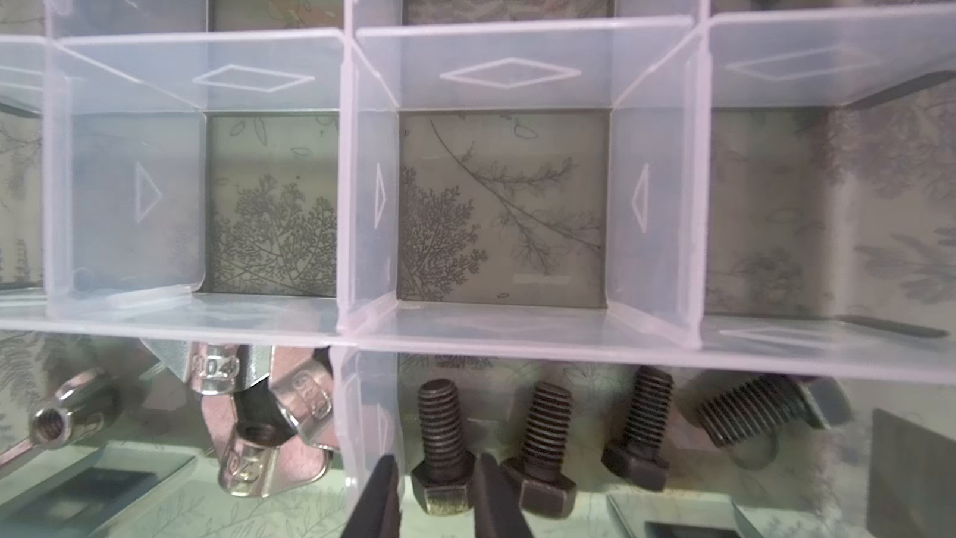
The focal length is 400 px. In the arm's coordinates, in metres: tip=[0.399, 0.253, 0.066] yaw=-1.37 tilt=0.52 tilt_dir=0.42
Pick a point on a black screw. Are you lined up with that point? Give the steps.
Black screw: at (443, 435)
Going straight down, the gripper lands at: (444, 426)
Error right in the image ≈ -0.001 m
Error up in the image ≈ -0.003 m
Image right, in the arm's axes = (cos(yaw), sin(yaw)) = (cos(-1.37), sin(-1.37)) = (0.199, -0.980)
Image up, in the arm's axes = (-sin(yaw), cos(yaw)) = (0.980, 0.199)
Move = error right × image right + error up × image up = -0.001 × (0.199, -0.980) + (-0.003) × (0.980, 0.199) = (-0.003, 0.000) m
New position = tip + move = (0.399, 0.253) + (-0.003, 0.000) = (0.396, 0.253) m
Length of the move = √((-0.003)² + 0.000²) = 0.003 m
Lined up (within 0.02 m)? 0.003 < 0.02, so yes
